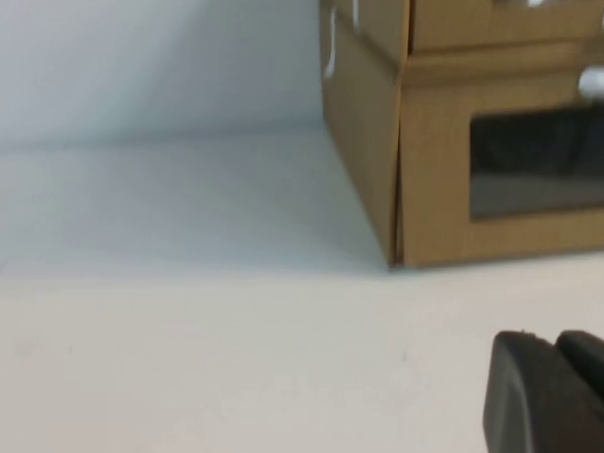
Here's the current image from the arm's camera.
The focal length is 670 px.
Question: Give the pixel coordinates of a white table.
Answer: (x=160, y=353)

